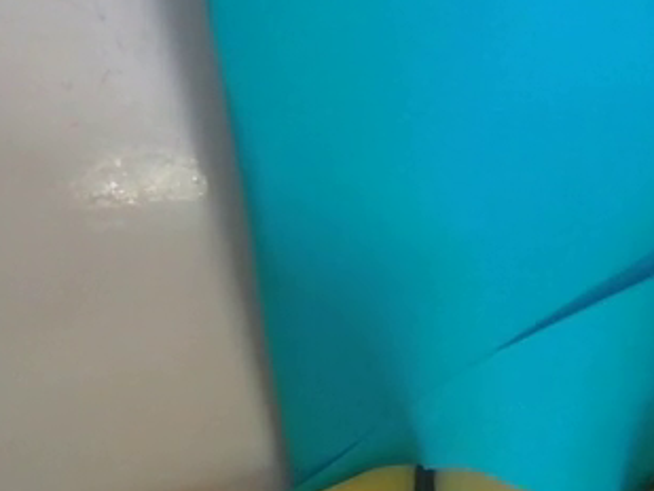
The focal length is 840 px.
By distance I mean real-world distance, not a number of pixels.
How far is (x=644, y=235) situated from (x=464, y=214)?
0.030 metres

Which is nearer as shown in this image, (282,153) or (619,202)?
(282,153)

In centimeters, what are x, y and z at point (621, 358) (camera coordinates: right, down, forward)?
(3.9, 1.5, 10.9)

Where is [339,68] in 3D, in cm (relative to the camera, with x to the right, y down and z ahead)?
(0.1, -1.8, 8.7)

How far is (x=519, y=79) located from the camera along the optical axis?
97mm

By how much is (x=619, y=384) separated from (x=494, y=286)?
26 millimetres

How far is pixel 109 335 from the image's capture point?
81 millimetres

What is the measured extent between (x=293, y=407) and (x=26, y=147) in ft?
0.120

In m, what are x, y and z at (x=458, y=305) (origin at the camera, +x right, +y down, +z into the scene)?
(0.015, 0.007, 0.097)

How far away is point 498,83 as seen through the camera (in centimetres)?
9.6

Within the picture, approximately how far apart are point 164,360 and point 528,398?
1.79 inches

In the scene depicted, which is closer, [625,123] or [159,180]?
[159,180]

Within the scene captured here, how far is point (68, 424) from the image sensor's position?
0.264 feet

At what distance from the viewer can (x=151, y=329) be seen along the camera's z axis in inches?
3.26

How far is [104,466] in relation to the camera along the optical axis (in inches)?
3.24

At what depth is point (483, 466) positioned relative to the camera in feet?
0.330

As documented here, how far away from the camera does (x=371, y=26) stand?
0.088 m

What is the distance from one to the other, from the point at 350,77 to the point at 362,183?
0.011 meters

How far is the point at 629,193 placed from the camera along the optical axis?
4.21 inches

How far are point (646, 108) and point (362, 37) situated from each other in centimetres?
4.3
